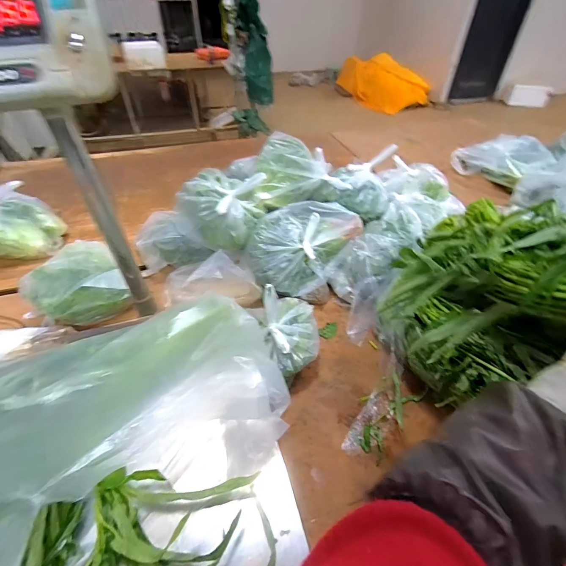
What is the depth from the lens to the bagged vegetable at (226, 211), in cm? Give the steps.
Edges: (178, 209), (265, 209)
Actual size across the line of sight ≈ 24.0 cm
Size in pixels = 265 - 178 = 87 px
Focal length ≈ 320 px
Depth = focal length × actual size / size in pixels = 320 × 24.0 / 87 = 88.3 cm
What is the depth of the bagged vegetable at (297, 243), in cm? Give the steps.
Edges: (339, 204), (278, 293)
Actual size across the line of sight ≈ 29.4 cm
Size in pixels = √((339 - 278)² + (293 - 204)²) = 108 px
Depth = focal length × actual size / size in pixels = 320 × 29.4 / 108 = 87.1 cm
